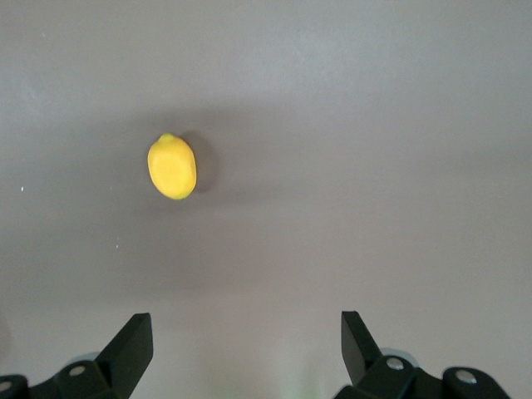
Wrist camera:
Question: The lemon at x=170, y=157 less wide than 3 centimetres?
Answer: No.

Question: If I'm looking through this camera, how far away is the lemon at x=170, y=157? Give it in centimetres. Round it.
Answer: I'd say 42 centimetres.

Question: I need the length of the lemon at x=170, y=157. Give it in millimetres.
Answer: Best guess, 87 millimetres.

